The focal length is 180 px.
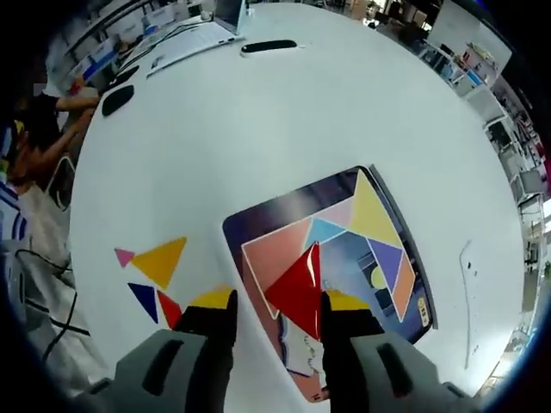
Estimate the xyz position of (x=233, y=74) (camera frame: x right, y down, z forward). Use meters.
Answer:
(-0.074, -0.221, 0.236)

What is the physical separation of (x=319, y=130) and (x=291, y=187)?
0.083m

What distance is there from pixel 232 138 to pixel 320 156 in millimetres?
99

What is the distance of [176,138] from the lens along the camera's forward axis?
7.65 inches

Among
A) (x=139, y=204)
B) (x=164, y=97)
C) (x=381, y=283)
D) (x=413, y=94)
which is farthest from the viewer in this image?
(x=413, y=94)

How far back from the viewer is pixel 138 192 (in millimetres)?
172

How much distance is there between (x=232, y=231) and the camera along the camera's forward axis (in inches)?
5.58

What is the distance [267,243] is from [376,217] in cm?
9.9

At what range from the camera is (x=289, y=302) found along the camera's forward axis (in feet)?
0.401

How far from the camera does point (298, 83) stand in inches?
8.91

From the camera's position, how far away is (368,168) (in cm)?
16.4

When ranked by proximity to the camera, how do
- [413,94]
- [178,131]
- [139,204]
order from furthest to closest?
[413,94], [178,131], [139,204]

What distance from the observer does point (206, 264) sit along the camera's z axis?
151 mm

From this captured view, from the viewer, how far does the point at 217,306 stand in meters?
0.080

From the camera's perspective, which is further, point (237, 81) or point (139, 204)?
point (237, 81)

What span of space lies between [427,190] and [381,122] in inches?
4.44

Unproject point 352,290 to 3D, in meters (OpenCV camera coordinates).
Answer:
(0.060, 0.067, 0.128)

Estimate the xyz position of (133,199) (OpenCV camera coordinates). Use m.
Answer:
(-0.175, -0.010, 0.169)

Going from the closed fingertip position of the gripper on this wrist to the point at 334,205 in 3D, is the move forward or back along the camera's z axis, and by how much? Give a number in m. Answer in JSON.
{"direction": "forward", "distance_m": 0.023}

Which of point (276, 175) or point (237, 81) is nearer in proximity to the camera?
point (276, 175)

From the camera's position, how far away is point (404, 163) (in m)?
0.187

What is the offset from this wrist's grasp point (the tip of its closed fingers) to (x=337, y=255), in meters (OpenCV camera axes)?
(0.036, -0.017, 0.009)

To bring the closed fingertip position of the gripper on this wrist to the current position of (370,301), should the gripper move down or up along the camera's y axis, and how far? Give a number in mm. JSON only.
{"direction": "down", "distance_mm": 23}

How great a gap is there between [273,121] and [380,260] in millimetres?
186

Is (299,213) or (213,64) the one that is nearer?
(299,213)

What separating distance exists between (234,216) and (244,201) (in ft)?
0.087

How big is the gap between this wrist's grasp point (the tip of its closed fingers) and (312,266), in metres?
0.018
